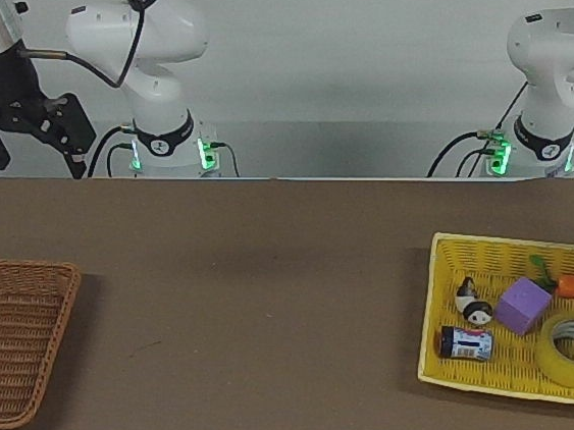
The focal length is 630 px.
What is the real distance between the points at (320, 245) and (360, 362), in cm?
25.6
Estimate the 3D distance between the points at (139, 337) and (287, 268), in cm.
27.7
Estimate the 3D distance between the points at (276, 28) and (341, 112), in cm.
32.3
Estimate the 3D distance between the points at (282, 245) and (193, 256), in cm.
16.3
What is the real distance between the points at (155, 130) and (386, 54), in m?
0.77
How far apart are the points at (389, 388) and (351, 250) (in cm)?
28.9
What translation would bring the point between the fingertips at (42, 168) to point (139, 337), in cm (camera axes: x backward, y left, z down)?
-30.9, -1.1, 21.4
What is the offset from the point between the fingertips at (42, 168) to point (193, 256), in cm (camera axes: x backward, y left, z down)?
-41.8, -7.4, 7.4
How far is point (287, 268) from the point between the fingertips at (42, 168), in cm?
47.9
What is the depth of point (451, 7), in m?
1.62
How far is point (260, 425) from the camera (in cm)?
93.6
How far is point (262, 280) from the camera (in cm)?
110.1
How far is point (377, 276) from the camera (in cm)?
110.7
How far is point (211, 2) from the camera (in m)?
1.60
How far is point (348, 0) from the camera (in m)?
1.60
